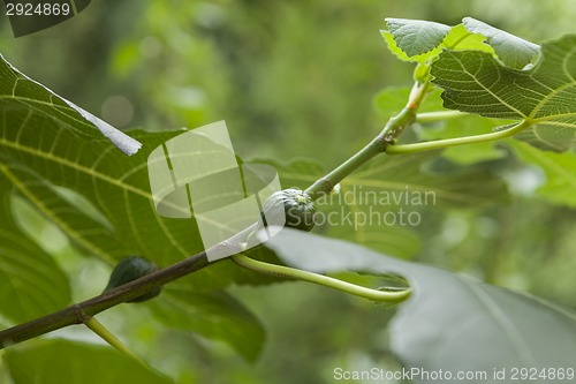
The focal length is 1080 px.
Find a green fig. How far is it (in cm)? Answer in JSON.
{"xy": [133, 273], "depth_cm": 47.1}
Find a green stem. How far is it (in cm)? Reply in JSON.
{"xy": [321, 279], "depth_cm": 43.3}
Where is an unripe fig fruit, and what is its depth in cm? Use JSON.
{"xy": [294, 208], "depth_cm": 44.2}
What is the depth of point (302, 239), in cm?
43.1
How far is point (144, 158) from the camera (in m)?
0.512
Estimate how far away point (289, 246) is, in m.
0.425
